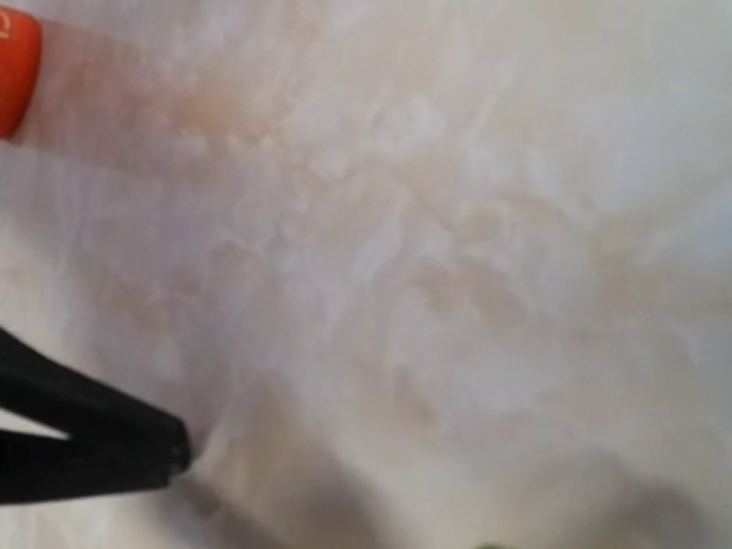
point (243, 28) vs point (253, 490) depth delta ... 33 mm.
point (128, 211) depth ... 234 mm.
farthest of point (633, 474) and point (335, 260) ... Point (335, 260).
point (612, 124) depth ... 121 mm.
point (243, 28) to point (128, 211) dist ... 62 mm.
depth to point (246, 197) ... 189 mm.
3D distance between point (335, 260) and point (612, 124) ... 60 mm.
